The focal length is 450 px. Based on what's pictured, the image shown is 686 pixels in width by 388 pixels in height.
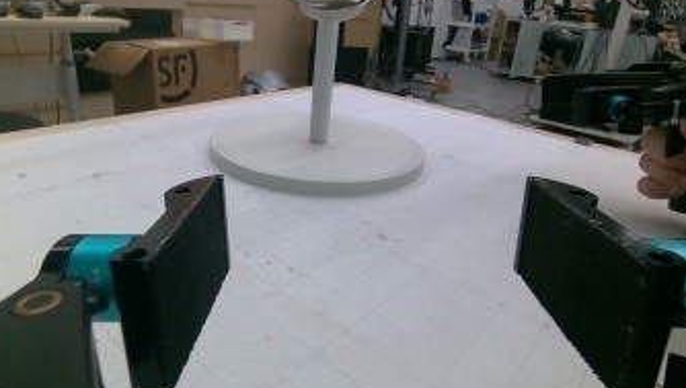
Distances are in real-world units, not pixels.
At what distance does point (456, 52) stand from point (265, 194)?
4.742 metres

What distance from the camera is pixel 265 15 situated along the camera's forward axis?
10.214 ft

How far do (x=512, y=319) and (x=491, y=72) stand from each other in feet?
15.499

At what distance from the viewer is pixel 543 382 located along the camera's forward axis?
0.662 feet

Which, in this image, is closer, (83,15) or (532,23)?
(83,15)

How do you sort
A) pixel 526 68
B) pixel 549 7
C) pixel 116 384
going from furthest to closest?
1. pixel 526 68
2. pixel 549 7
3. pixel 116 384

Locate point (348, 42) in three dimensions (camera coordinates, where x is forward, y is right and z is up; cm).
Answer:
(304.3, 3.3, 104.6)

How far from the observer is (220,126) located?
18.17 inches

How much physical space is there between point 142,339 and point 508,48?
488.8cm

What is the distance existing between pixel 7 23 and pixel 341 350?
1.601m

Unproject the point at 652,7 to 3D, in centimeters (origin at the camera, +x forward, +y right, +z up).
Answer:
(296.5, 204.9, 124.2)

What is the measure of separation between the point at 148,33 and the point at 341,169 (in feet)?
8.616

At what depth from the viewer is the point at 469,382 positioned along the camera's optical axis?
197 mm

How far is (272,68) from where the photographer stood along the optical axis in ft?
10.848

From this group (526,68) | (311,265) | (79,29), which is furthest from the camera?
(526,68)

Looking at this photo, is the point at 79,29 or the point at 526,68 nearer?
the point at 79,29

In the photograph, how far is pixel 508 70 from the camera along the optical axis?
446.9 centimetres

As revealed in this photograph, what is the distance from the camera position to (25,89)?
1.765 m

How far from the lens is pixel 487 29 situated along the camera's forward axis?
14.644ft

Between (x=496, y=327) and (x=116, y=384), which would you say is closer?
(x=116, y=384)

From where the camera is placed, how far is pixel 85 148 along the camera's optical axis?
404mm

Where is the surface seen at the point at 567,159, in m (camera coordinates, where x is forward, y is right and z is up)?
(0.502, 0.251, 0.039)
